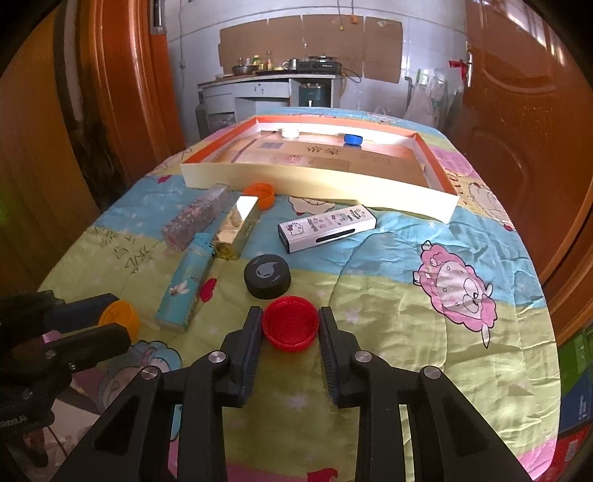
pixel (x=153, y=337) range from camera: 12.2 cm.
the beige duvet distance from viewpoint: No beige duvet visible.
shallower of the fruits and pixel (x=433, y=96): Fruits not visible.
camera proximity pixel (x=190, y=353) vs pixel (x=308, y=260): Pixel (x=190, y=353).
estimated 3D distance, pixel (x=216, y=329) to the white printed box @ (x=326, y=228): 10.6 cm.
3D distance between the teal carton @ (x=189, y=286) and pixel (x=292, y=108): 67.8 cm.
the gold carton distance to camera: 16.7 cm.
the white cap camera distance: 34.3 cm.
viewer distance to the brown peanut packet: Can't see any brown peanut packet.
